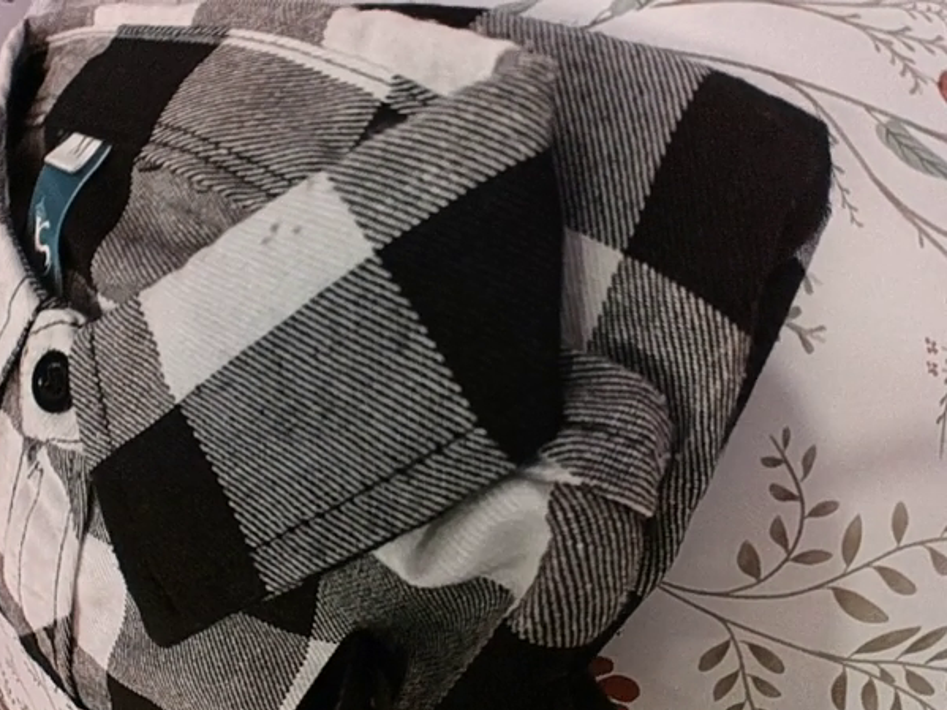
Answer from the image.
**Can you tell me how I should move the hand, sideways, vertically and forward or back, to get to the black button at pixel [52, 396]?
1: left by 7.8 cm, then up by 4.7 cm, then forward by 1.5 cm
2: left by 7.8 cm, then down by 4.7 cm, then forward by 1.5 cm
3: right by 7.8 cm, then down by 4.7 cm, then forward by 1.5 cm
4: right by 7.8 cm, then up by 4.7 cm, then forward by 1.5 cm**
1

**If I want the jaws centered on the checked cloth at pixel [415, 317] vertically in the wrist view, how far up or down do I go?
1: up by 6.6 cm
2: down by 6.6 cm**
1

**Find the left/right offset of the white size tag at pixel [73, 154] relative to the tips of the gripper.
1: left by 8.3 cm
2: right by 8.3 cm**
1

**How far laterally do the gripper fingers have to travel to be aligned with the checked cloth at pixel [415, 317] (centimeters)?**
Left by 0.5 cm.

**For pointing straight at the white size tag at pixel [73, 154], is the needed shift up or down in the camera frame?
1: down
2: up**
2

